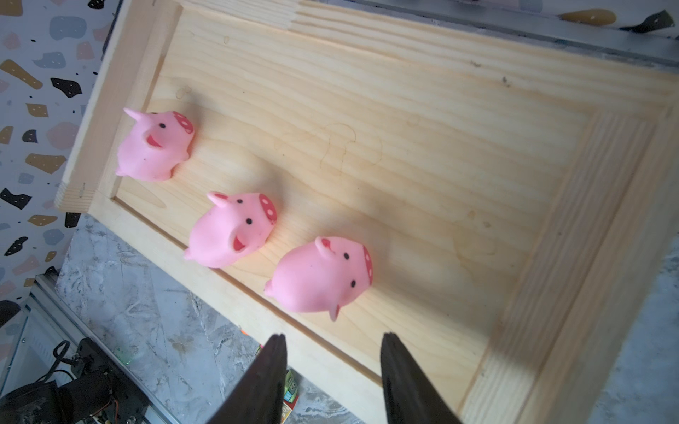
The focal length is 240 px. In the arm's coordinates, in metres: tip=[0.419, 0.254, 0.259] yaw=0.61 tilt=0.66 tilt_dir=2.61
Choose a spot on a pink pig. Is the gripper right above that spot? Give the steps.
Pink pig: pixel (324, 271)
Going straight down, the gripper lands at: (352, 323)
Gap right in the image ≈ -0.006 m
Gap up in the image ≈ 0.028 m
Image right, in the arm's axes = (cos(yaw), sin(yaw)) = (cos(0.61), sin(0.61)) = (0.820, 0.573)
Image up, in the arm's axes = (-sin(yaw), cos(yaw)) = (-0.573, 0.820)
Move = gap right × image right + gap up × image up = -0.006 × (0.820, 0.573) + 0.028 × (-0.573, 0.820) = (-0.021, 0.020) m
New position = tip + move = (0.419, 0.254) + (-0.021, 0.020) = (0.398, 0.274) m
Length of the move = √((-0.021)² + 0.020²) = 0.029 m
Lined up (within 0.02 m)? 0.029 ≥ 0.02, so no
